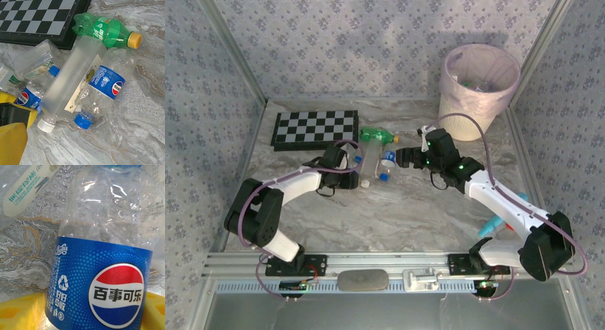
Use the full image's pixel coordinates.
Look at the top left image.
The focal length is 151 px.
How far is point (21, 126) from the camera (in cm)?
8.8
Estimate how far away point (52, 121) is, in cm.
28.3
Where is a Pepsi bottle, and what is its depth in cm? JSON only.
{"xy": [107, 81], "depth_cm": 25.7}
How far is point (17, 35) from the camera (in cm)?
41.7
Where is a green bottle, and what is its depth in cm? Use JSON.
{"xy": [105, 30], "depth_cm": 30.0}
